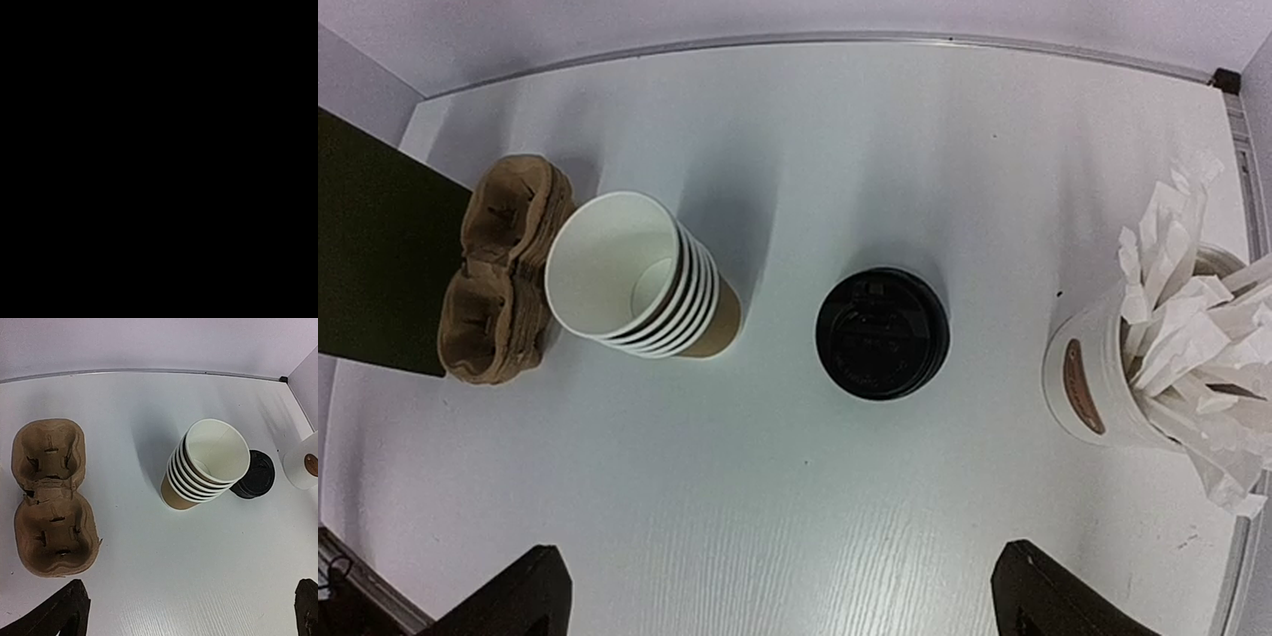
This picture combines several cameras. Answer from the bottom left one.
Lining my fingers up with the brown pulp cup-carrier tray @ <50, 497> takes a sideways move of 18 cm to the left.
